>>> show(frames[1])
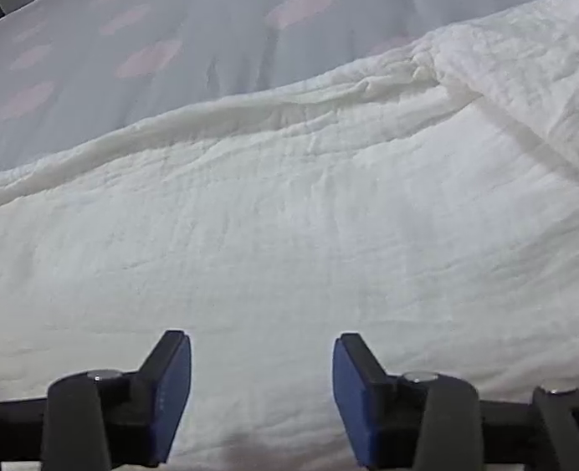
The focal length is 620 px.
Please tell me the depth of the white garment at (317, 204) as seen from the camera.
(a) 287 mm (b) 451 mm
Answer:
a
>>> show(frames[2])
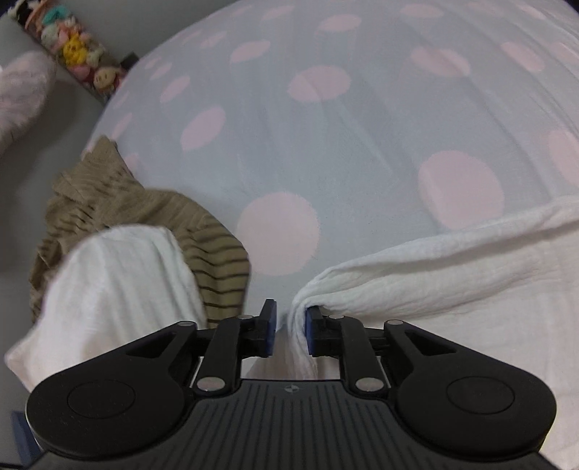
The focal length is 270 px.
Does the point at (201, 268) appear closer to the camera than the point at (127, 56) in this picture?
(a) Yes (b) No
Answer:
a
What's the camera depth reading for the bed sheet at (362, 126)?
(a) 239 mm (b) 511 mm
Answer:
a
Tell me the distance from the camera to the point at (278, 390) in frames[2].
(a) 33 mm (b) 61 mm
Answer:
b
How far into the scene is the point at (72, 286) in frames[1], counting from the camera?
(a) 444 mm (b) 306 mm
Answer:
b
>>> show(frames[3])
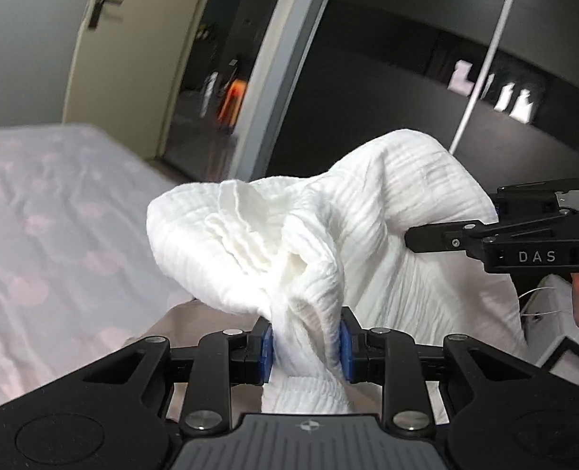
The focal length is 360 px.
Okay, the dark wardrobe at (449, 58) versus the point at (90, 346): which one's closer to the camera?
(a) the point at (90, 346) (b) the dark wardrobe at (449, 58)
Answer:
a
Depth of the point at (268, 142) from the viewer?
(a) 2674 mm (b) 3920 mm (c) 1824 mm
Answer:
c
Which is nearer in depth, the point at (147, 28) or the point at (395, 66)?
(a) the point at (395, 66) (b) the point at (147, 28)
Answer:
a
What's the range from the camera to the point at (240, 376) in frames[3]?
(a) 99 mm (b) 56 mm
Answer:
a
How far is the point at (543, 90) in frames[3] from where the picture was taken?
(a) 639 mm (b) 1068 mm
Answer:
b
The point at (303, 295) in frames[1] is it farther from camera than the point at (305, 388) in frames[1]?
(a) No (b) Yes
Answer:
b
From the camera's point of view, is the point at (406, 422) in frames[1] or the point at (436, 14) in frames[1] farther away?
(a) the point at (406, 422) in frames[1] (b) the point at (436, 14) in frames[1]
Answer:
b
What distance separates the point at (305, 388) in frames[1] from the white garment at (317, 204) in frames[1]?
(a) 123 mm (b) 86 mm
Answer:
a
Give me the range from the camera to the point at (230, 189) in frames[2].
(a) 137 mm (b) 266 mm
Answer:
b
